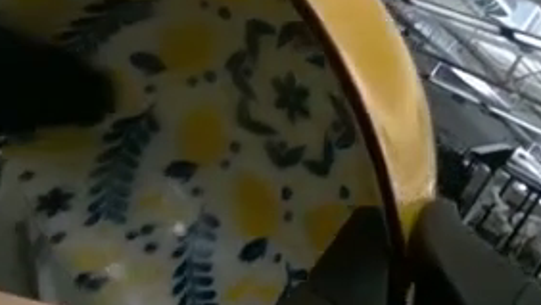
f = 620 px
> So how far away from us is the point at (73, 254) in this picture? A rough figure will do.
~0.17m
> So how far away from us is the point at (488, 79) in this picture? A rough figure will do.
~5.05m
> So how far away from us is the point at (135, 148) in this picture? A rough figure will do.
~0.17m
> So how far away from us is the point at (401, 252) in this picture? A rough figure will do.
~0.09m
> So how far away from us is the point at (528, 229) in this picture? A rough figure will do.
~4.63m
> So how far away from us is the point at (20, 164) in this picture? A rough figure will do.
~0.17m
